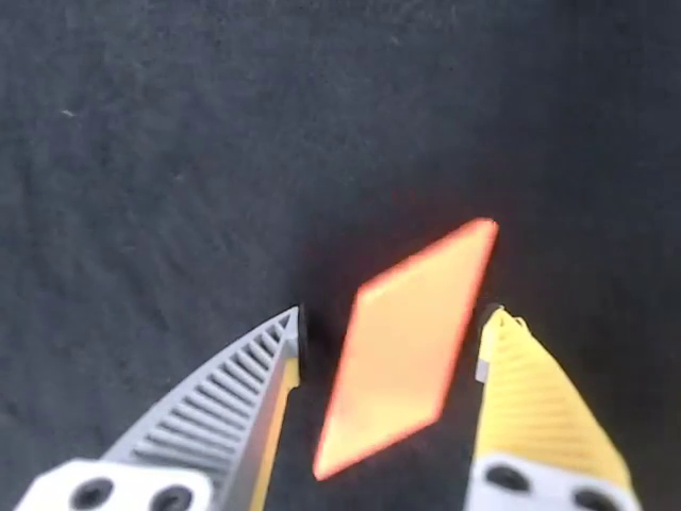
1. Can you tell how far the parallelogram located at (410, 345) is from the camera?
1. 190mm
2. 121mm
2
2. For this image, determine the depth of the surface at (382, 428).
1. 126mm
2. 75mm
1
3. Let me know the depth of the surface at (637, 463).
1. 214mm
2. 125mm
2
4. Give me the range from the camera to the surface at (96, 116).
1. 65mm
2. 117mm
2
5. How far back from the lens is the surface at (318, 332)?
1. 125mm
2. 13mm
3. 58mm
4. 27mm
1
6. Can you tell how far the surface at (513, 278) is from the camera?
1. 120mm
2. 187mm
1
